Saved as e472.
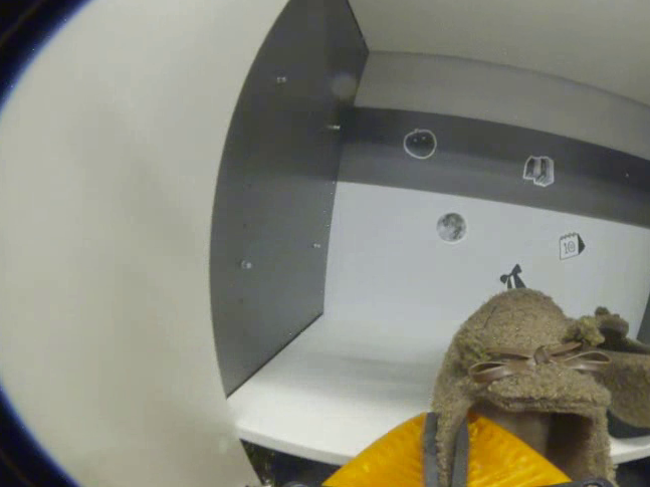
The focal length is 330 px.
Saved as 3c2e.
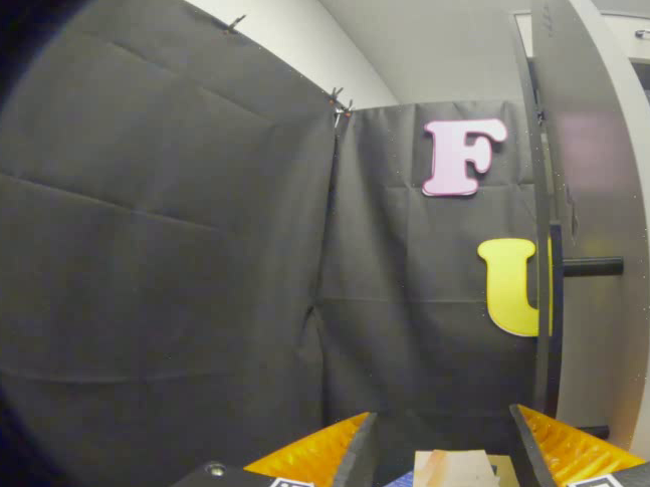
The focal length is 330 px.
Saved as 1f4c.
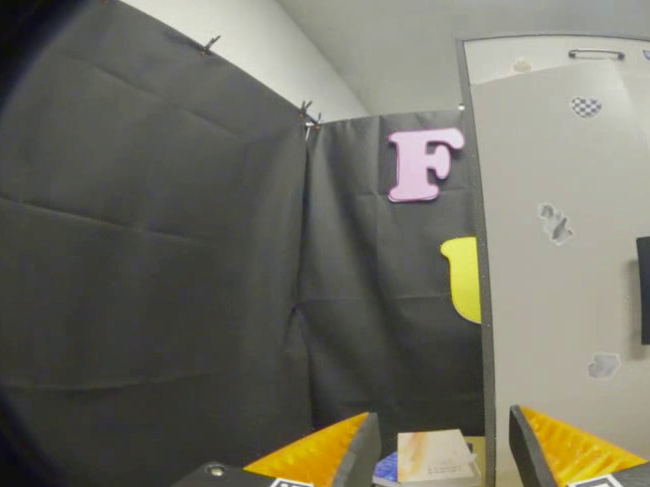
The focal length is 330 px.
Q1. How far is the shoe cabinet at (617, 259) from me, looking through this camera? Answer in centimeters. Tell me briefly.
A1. That's 24.9 cm.

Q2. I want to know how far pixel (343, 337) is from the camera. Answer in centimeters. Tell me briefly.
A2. I'd say 108.8 cm.

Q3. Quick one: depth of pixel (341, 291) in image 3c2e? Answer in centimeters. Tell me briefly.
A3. 102.7 cm, roughly.

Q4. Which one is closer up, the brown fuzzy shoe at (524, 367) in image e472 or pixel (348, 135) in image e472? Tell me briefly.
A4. The nearer one is the brown fuzzy shoe at (524, 367) in image e472.

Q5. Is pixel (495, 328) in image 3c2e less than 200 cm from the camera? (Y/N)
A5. Y

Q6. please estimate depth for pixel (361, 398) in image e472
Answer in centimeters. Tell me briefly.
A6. Estimated at 23.4 cm.

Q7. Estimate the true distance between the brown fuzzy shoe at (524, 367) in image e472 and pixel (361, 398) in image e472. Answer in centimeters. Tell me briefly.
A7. Just about 15.9 cm.

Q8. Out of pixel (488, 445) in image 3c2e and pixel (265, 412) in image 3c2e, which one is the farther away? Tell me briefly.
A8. Pixel (265, 412) in image 3c2e is deeper.

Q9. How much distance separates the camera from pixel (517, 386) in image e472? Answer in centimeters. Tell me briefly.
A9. Depth: 10.2 cm.

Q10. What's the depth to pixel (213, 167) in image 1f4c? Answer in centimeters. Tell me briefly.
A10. I'd estimate 96.8 cm.

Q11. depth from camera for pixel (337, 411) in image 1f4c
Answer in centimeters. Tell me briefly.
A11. Roughly 106.3 cm from the viewpoint.

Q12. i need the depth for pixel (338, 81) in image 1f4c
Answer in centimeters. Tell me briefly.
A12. 228.9 cm from the camera.

